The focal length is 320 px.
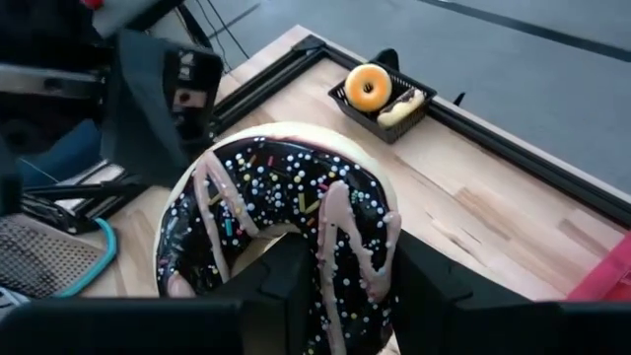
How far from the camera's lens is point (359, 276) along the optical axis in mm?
83

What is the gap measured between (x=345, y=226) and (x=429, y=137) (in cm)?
49.4

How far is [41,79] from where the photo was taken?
0.439ft

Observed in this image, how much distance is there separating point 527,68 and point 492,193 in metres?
1.664

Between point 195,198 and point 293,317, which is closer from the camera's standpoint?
point 293,317

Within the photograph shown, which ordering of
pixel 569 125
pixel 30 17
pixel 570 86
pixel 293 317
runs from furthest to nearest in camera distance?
pixel 570 86 → pixel 569 125 → pixel 30 17 → pixel 293 317

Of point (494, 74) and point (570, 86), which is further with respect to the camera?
point (494, 74)

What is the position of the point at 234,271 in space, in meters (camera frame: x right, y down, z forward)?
(-0.023, 0.026, 0.090)

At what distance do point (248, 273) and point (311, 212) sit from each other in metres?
0.024

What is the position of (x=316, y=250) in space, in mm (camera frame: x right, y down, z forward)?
(0, 19, 84)

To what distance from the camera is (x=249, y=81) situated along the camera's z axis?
2.406ft

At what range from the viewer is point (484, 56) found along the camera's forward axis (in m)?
1.848

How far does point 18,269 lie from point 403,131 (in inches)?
25.63

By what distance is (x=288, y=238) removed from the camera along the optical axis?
8.9 centimetres

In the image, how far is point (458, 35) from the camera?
6.612 ft

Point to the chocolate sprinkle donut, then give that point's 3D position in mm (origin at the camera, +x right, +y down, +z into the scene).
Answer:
[286, 222], at (-8, 11, 86)

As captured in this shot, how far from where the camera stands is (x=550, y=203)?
1.382 ft

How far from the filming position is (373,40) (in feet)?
7.276
